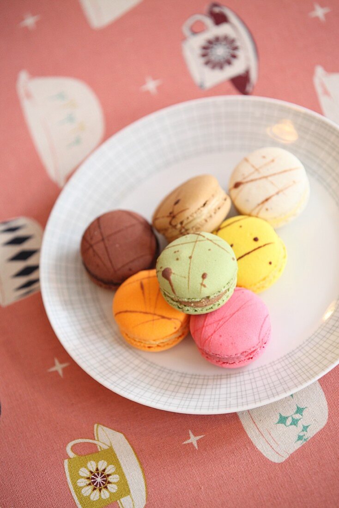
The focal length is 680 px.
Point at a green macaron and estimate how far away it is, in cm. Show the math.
Pixel: (197, 273)
Edges: (170, 304), (224, 240)
Size in the image = √((224 − 170)² + (304 − 240)²) = 84 px
Physical size ≈ 4.4 cm
Distance from the camera = focal length × physical size / size in the image = 680 × 4.4 / 84 = 35.6 cm
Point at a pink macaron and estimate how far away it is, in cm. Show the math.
Pixel: (233, 330)
Edges: (201, 353), (266, 306)
Size in the image = √((266 − 201)² + (353 − 306)²) = 80 px
Physical size ≈ 4.3 cm
Distance from the camera = focal length × physical size / size in the image = 680 × 4.3 / 80 = 36.5 cm
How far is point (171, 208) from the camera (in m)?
0.393
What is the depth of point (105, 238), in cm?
39.7
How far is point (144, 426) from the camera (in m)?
0.370
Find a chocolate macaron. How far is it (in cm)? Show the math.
Pixel: (118, 247)
Edges: (87, 273), (147, 222)
Size in the image = √((147 − 87)² + (273 − 222)²) = 79 px
Physical size ≈ 4.6 cm
Distance from the camera = focal length × physical size / size in the image = 680 × 4.6 / 79 = 39.6 cm
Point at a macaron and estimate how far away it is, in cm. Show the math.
Pixel: (270, 185)
Edges: (232, 173), (308, 197)
Size in the image = √((308 − 232)² + (197 − 173)²) = 80 px
Physical size ≈ 4.6 cm
Distance from the camera = focal length × physical size / size in the image = 680 × 4.6 / 80 = 39.1 cm
